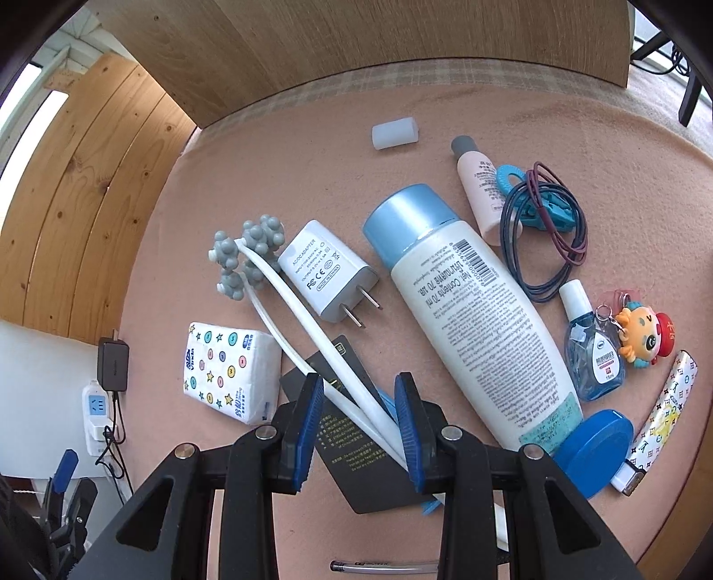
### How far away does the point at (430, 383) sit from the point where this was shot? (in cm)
12.2 cm.

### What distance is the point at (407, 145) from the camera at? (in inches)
6.0 in.

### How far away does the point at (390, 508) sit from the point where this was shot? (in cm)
11.2 cm.

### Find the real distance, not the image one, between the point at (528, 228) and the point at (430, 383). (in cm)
9.2 cm.

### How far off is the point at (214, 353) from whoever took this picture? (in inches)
5.9 in.

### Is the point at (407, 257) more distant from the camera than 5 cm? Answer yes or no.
Yes.

